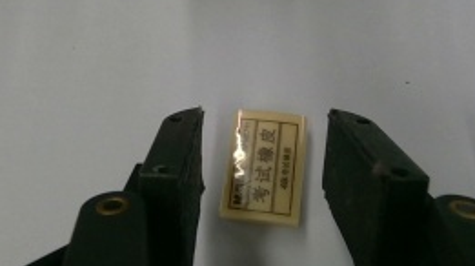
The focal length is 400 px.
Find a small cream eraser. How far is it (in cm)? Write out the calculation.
Location: (266, 153)
Opposite edges: (259, 222), (271, 113)
Span in the image = sqrt((271 - 259)^2 + (222 - 113)^2) = 110 px
True span: about 3.2 cm
Distance from the camera = focal length * true span / span in the image = 400 * 3.2 / 110 = 11.6 cm
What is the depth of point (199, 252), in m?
0.122
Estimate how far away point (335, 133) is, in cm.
9.1
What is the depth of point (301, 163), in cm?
11.6
